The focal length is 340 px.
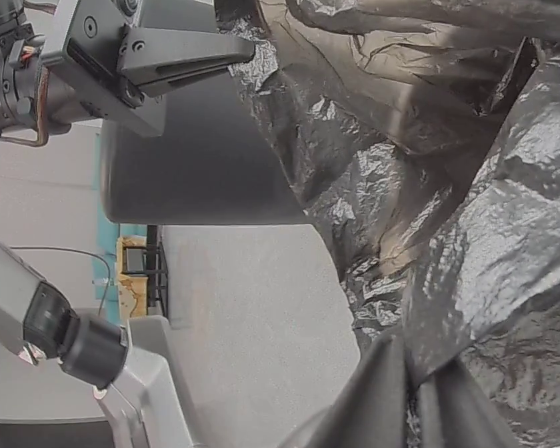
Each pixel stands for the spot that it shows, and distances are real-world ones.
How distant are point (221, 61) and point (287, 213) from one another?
1.199 feet

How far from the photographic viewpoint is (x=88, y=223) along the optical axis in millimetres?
4004

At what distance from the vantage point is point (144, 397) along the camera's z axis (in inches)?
16.45

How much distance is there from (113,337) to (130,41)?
0.394 metres

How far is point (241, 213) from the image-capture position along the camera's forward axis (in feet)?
1.661

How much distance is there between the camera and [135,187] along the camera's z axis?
1.356 ft

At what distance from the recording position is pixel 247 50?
0.545 feet

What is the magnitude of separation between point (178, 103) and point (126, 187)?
11.4 cm

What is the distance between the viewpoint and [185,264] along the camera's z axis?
98.38 inches

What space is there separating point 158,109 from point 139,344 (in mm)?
332

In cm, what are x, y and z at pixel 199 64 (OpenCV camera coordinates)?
(-4.9, -8.4, 18.3)

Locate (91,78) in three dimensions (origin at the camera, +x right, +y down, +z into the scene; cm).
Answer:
(-10.9, -7.2, 18.0)

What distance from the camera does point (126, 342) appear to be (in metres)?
0.463

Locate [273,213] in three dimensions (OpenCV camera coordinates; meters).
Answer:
(-0.010, -0.015, 0.524)

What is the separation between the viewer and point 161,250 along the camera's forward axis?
11.663 ft

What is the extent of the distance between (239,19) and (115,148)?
26.6 centimetres

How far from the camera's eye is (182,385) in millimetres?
419
